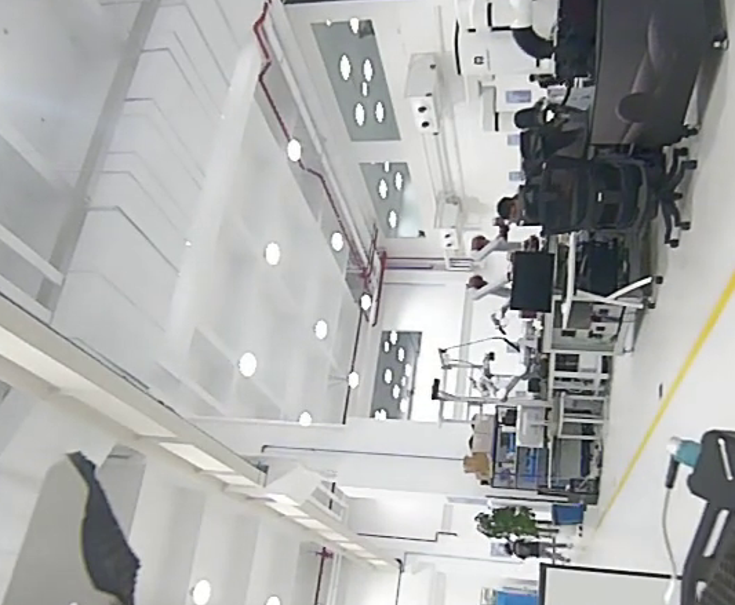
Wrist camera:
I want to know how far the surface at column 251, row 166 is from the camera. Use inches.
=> It's about 266.2 inches away.
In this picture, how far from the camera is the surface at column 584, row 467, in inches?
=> About 237.4 inches.
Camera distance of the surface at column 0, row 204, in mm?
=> Somewhere near 4378 millimetres.
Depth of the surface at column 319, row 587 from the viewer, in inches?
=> Looks like 293.0 inches.
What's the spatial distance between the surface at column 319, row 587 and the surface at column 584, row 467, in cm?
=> About 349.2 centimetres, straight-line.
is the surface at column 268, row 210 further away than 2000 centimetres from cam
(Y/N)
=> N
